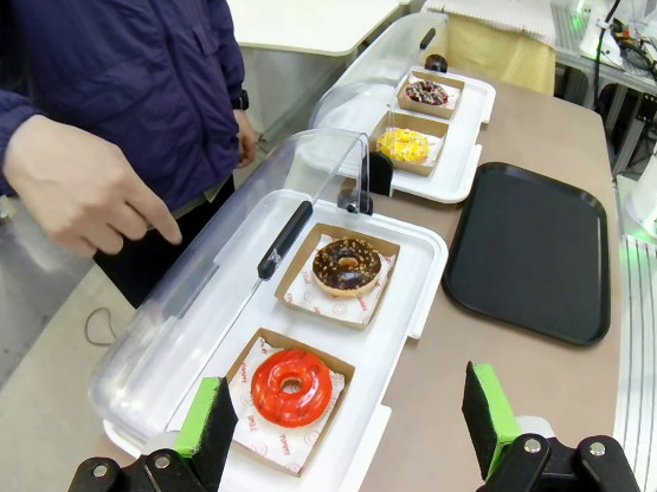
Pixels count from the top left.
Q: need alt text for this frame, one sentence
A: A robot gripper faces a table of donuts in open clear-lidded cases while a person stands alongside.
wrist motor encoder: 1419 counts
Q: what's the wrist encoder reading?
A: The wrist motor encoder reads 1419 counts.
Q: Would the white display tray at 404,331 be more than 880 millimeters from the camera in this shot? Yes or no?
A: no
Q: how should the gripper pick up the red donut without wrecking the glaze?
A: Lift it by its cardboard box with a light grip and keep it level, so nothing touches the glaze.
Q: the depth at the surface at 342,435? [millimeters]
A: 448
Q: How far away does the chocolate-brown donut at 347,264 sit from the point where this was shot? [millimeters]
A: 582
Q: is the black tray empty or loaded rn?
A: Empty
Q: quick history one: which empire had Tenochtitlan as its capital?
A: The Aztec Empire
